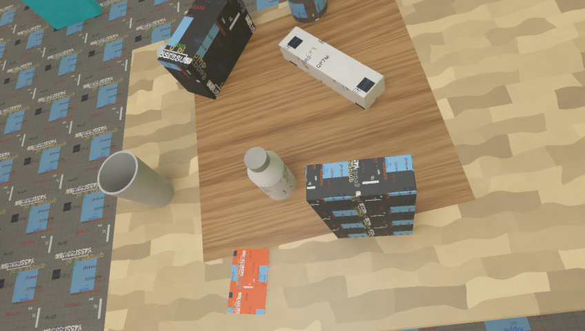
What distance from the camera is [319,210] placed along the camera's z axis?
1.172 ft

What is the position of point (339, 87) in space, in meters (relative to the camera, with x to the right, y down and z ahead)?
(0.071, -0.119, 0.551)

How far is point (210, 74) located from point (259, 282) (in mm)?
344

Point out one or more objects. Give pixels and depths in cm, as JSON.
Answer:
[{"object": "cup", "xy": [141, 185], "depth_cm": 50.5}, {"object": "box", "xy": [364, 196], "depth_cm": 31.4}]

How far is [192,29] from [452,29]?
0.409m

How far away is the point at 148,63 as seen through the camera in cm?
72.1

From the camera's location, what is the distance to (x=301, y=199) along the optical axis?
0.520 metres

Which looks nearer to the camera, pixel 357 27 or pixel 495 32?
pixel 495 32

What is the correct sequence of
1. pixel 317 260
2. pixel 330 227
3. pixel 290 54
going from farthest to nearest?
pixel 290 54, pixel 317 260, pixel 330 227

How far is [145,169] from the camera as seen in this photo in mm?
512

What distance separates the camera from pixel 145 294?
1.749 ft

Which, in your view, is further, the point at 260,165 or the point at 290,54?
the point at 290,54

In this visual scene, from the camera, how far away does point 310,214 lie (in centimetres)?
50.8

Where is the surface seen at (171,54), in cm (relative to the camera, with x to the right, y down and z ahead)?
(-19.2, -17.6, 57.2)

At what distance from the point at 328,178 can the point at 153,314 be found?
1.186ft

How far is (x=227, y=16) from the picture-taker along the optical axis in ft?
1.955

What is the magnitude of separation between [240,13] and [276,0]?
1.536 m

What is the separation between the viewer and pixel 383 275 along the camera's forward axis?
1.486 feet
